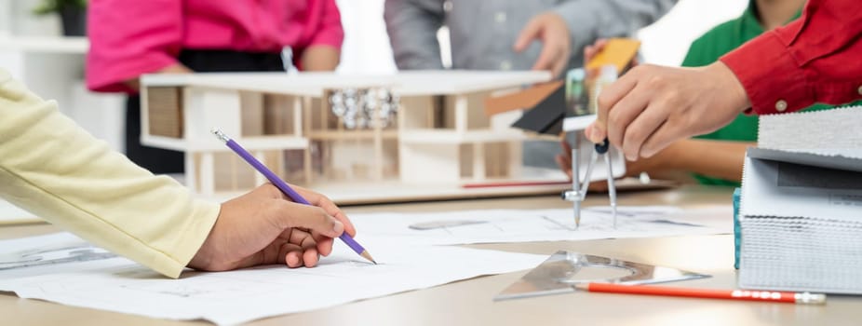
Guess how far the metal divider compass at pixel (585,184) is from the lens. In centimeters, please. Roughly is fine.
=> about 129 cm
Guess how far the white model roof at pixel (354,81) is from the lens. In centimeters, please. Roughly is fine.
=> about 172 cm
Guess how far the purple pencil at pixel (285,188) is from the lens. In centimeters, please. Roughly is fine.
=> about 111 cm
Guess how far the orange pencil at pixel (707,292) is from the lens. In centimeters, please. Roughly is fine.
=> about 97 cm
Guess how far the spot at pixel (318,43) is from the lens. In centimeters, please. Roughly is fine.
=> about 205 cm
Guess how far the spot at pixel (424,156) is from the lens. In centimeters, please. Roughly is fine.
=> about 181 cm
